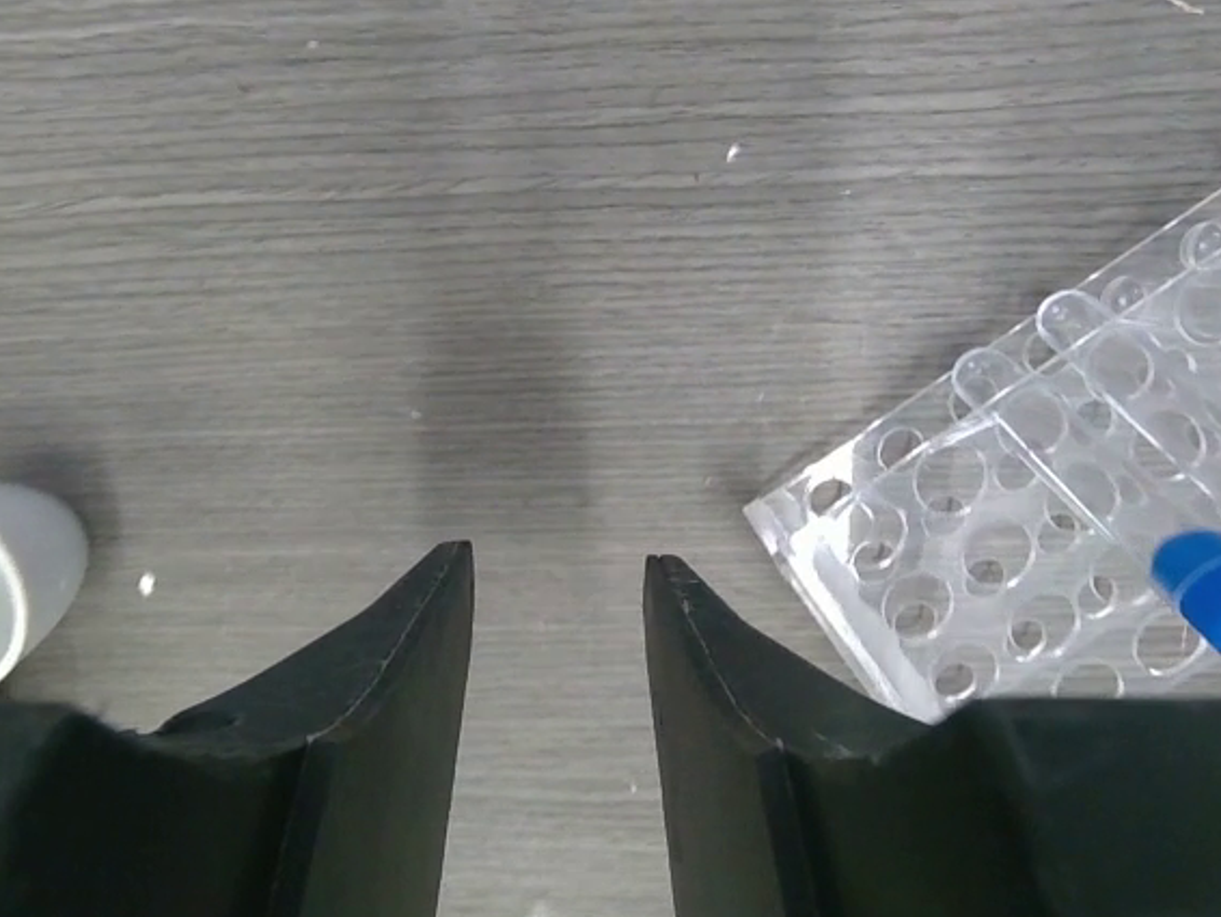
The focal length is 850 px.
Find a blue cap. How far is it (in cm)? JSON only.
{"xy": [1206, 572], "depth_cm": 11.9}
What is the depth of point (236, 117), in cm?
18.3
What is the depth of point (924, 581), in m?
0.20
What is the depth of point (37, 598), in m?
0.18
